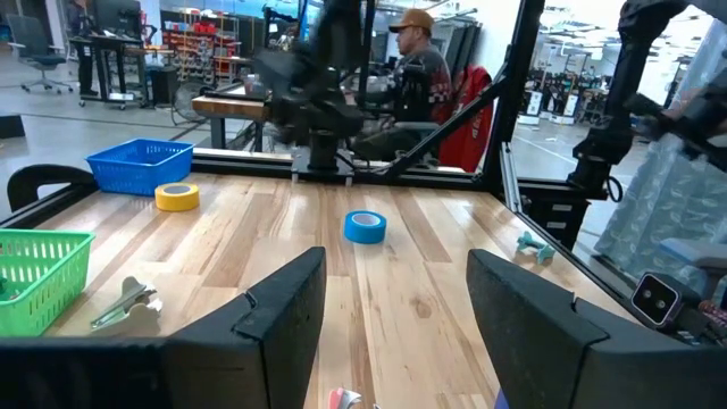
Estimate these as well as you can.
Prompt: How far is the surface at (100, 76) located from the surface at (467, 30)? A rough figure will do. Answer in a sentence.
Response: The distance of the surface at (100, 76) from the surface at (467, 30) is about 3.73 meters.

Prompt: Work out whether the table @ (392, 290) or the surface at (467, 30) is the more distant one. Answer in a sentence.
Response: Between the table @ (392, 290) and the surface at (467, 30), the one lying at greater depth is the surface at (467, 30).

Prompt: Of the surface at (573, 319) and the surface at (124, 334), which has the smaller depth? Answer in a sentence.
Response: Between the surface at (573, 319) and the surface at (124, 334), the lens is nearest to the surface at (573, 319).

Prompt: Estimate the camera's range to the surface at (635, 217). A rough figure will do. Answer in a sentence.
Response: Relative to the camera, the surface at (635, 217) sits at a depth of 1.78 meters.

Prompt: When you look at this picture and think about how far things are from the camera, which would you say is nearer, the surface at (286, 353) or the surface at (136, 147)? Answer in a sentence.
Response: Of the surface at (286, 353) and the surface at (136, 147), nearest the camera position is the surface at (286, 353).

Prompt: I'd like to know the distance between the surface at (573, 319) and the surface at (124, 334). A rough figure will do. Answer in a sentence.
Response: The straight-line distance between the surface at (573, 319) and the surface at (124, 334) is 0.37 meters.

